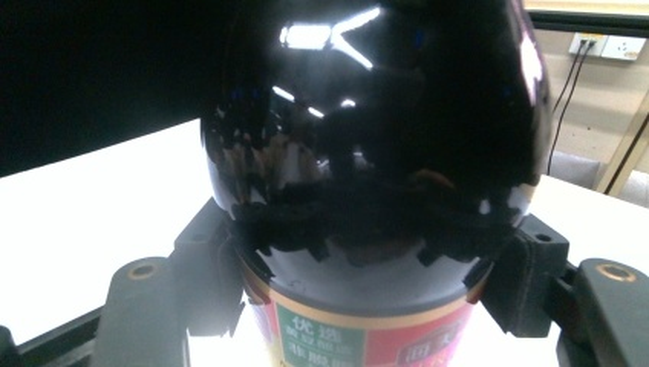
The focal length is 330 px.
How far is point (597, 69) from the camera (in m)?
1.067
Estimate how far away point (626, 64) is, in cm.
101.5
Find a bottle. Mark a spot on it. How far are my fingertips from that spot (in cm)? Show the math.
Where the fingertips would meet: at (350, 202), depth ≈ 11.2 cm
Bottle: at (375, 130), depth ≈ 4.5 cm
Forward = object depth - fingertip depth = 4.5 - 11.2 = -6.7 cm
Right of the fingertips ≈ -0.2 cm
Down from the fingertips ≈ -1.4 cm
Straight-line distance = sqrt(forward^2 + right^2 + down^2) = sqrt((-6.7)^2 + (-0.2)^2 + (-1.4)^2) = 6.8 cm
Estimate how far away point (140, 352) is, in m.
0.045
